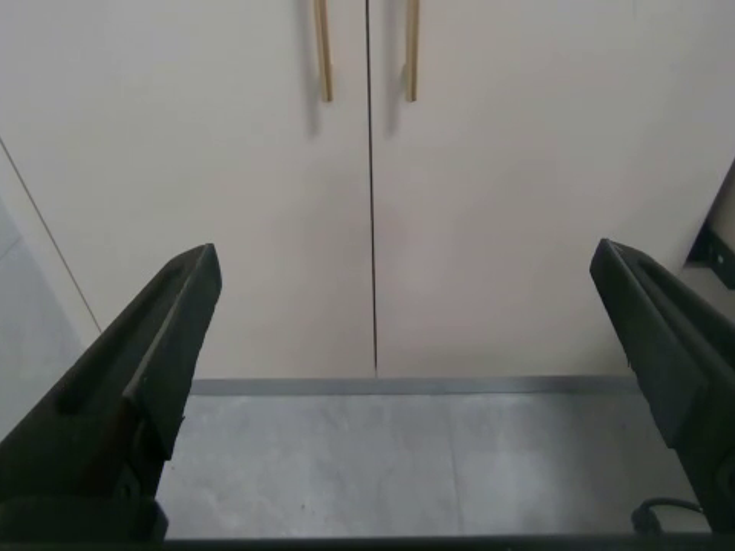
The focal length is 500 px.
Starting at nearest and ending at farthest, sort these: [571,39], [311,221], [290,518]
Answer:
[571,39], [311,221], [290,518]

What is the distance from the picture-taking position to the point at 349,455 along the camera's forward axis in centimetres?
84.0

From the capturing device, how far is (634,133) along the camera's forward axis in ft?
1.79

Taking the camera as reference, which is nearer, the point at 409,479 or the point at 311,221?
the point at 311,221

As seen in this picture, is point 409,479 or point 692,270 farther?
point 409,479

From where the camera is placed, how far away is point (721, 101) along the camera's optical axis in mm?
521

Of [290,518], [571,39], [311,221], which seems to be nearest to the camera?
[571,39]

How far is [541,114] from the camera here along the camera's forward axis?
53.3 cm

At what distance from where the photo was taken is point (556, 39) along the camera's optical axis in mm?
484

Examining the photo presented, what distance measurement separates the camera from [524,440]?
850 mm

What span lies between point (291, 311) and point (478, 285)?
26.8 cm

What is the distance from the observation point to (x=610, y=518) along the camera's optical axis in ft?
2.44

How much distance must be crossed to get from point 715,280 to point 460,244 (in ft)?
1.17

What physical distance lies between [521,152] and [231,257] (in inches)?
15.00

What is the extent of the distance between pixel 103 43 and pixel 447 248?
0.44 metres

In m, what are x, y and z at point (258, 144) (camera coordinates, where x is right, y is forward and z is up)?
(-0.122, 0.557, 0.145)

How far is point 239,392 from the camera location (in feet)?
3.04

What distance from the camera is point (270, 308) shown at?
0.72 meters

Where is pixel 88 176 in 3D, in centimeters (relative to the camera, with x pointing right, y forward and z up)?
(-32.4, 57.7, 11.4)

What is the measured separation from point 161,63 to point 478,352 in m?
0.58

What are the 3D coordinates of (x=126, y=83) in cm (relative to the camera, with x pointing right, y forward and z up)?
(-24.7, 51.1, 19.6)

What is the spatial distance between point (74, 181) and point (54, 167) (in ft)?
0.08

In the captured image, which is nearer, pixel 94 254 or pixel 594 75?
pixel 594 75
